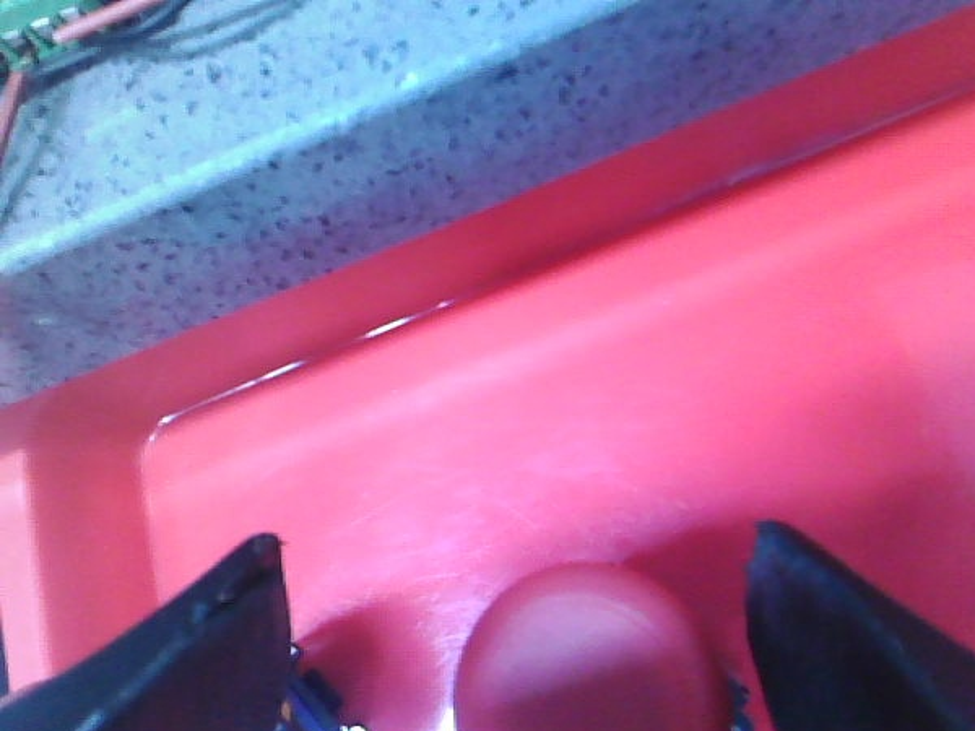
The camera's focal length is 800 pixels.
- The red tray at <803, 348> stays put; to reach it, must the small circuit board at <30, 52> move farther from the camera or closer to it?
- Farther
- To line up sideways with the red tray at <803, 348>, should the gripper move to the left or to the right?
- Right
- The red tray at <803, 348> is the destination. Which way should the small circuit board at <30, 52> be pushed: left or right?
- Right
- Direction in the image for moving the small circuit board at <30, 52> to the red tray at <803, 348>? Answer up or down.
- Down
